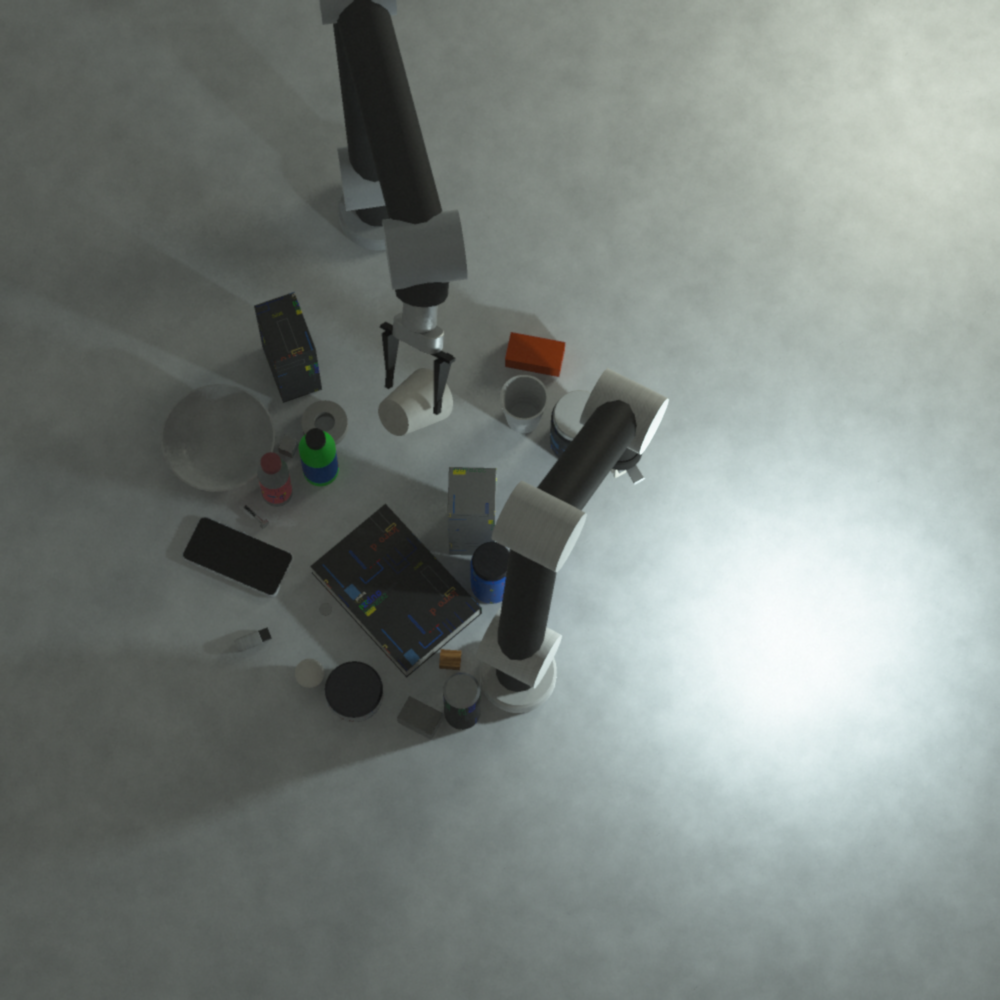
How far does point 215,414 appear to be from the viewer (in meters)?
4.339

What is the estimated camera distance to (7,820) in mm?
4150

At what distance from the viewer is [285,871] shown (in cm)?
412.8

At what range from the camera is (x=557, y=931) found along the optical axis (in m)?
4.102

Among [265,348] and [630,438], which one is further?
[265,348]

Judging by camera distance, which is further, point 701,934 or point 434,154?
point 434,154

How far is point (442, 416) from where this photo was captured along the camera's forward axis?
406.5 centimetres

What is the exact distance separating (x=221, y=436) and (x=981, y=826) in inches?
49.79

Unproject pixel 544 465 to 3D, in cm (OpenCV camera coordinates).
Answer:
(6.7, -5.2, 432.5)

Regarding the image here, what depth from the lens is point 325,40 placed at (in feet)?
14.926

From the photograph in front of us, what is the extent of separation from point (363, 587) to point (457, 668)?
0.183 m

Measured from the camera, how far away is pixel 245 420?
14.218ft

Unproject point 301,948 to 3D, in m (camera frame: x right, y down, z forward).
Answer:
(-0.283, 0.639, 4.093)

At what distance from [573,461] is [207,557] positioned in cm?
75.5

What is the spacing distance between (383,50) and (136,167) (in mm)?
721

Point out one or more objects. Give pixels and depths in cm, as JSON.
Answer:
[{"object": "cup", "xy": [524, 402], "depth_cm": 435.0}, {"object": "block", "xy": [420, 717], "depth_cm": 416.9}]

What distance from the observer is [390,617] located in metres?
4.214
